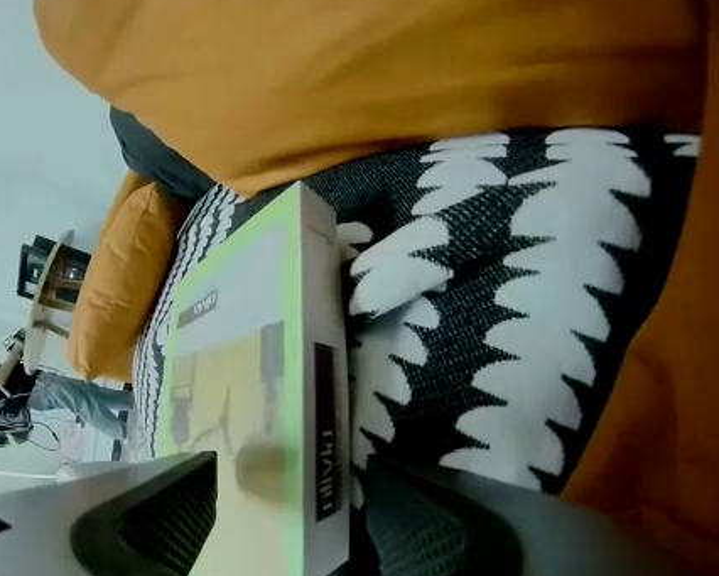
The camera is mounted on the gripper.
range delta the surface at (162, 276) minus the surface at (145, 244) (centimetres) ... 5
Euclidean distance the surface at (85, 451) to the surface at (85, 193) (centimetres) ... 232
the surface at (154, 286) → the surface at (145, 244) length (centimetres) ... 8
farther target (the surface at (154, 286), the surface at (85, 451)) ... surface at (85, 451)
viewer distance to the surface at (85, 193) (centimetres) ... 100
